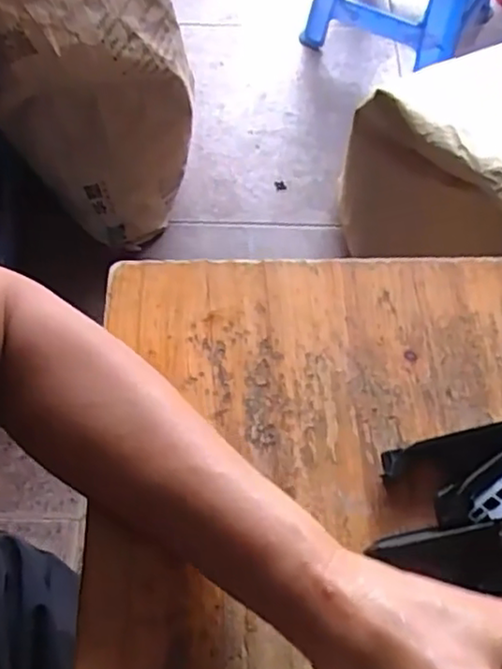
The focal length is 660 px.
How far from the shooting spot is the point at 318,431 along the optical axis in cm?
35.0

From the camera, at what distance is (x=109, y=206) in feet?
3.983

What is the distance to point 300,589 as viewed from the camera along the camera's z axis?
238mm

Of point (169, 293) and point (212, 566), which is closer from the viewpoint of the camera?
point (212, 566)

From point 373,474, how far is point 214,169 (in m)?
1.162

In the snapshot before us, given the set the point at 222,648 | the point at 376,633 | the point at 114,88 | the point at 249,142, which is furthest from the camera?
the point at 249,142

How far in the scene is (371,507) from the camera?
13.03 inches

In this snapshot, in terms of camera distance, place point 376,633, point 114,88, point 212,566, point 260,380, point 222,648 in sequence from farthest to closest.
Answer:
1. point 114,88
2. point 260,380
3. point 222,648
4. point 212,566
5. point 376,633

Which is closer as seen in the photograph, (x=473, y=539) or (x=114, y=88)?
(x=473, y=539)

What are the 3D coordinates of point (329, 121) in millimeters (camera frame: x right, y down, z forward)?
(169, -470, 1468)

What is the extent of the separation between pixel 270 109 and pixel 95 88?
536 millimetres

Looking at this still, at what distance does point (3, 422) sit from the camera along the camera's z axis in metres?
0.310

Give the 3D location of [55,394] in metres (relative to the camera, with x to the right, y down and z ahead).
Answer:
(-0.088, 0.027, 0.290)

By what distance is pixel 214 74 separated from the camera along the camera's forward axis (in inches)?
60.06

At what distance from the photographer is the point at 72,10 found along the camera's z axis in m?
0.871

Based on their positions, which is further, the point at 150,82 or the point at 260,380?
the point at 150,82

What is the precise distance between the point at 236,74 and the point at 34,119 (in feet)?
2.160

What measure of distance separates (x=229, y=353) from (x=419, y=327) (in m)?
0.109

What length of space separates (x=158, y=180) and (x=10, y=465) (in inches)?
22.62

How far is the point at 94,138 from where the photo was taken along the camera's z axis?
1.096 m

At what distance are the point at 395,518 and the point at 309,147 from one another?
124.3 centimetres

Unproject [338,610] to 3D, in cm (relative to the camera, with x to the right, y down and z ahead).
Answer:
(3.0, 9.6, 23.1)

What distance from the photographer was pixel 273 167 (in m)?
1.417
